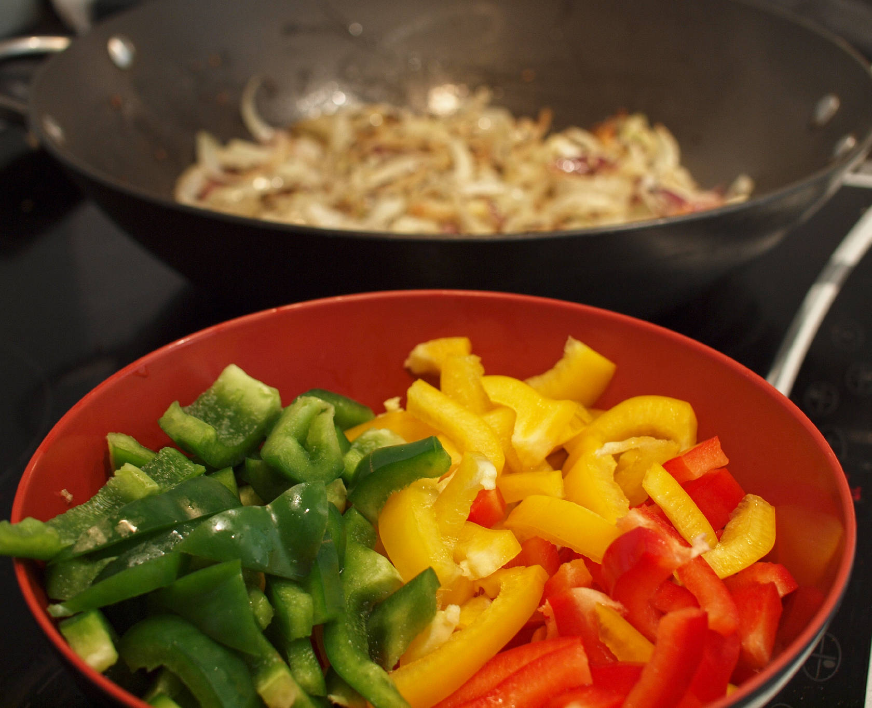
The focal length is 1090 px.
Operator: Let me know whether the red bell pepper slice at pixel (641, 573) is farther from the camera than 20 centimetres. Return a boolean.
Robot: true
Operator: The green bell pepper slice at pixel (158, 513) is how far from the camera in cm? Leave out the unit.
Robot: 31.5
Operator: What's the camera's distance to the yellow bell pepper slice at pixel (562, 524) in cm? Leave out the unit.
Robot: 33.0
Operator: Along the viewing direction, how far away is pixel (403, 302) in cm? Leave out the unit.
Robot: 41.3
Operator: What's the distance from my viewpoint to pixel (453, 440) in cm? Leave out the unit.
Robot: 36.9
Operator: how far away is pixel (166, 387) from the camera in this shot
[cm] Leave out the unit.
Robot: 38.1
